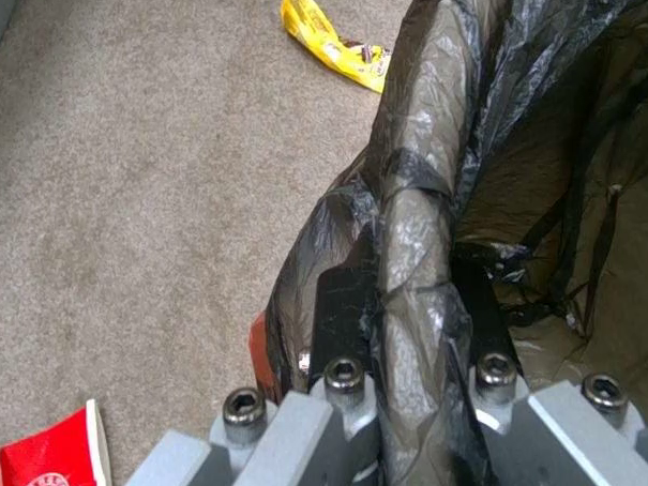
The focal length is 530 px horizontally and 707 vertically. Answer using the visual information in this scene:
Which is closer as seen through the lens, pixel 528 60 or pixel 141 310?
pixel 528 60

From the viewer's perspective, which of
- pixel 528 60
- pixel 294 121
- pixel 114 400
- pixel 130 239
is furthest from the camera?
pixel 294 121

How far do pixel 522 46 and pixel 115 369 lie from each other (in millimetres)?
424

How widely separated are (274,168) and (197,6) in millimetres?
271

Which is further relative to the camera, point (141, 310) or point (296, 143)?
point (296, 143)

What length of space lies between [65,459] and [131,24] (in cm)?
46.7

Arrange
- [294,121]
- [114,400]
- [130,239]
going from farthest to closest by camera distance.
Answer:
[294,121] > [130,239] > [114,400]

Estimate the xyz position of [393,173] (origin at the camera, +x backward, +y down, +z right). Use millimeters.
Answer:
(-122, -12, 17)

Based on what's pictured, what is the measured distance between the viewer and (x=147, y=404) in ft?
1.50

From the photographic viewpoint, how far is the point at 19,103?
2.080ft

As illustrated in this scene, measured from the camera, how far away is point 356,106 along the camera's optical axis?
2.111ft

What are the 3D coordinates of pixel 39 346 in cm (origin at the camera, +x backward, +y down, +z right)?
(-48.1, 6.8, -25.3)

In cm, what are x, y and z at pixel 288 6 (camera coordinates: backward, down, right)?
(-69.1, -23.7, -4.7)

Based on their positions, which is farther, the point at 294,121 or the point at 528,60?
the point at 294,121

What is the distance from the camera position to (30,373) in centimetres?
47.0

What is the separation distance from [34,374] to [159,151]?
0.22m

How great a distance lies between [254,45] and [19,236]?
1.081ft

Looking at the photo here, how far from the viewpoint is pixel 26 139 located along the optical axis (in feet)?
1.99

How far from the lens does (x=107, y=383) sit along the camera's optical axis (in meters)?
0.47

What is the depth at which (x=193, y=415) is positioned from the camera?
1.485 feet

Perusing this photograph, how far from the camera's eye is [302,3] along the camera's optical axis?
0.68 metres

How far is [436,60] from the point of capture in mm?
128

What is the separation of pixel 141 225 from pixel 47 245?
0.295ft
